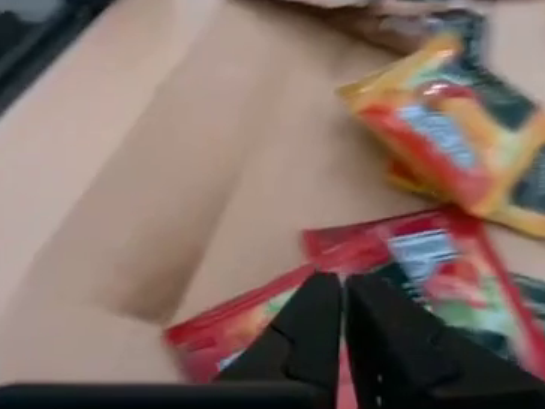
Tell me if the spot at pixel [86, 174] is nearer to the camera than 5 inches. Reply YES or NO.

NO

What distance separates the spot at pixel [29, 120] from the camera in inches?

7.1 inches

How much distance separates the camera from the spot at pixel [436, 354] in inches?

2.6 inches

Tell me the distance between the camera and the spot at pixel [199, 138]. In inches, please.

7.3 inches

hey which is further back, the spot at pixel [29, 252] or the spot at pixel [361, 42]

the spot at pixel [361, 42]

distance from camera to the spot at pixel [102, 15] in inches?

8.7 inches

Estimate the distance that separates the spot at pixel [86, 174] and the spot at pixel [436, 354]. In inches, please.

5.5 inches

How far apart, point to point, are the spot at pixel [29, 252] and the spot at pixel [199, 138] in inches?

2.8 inches

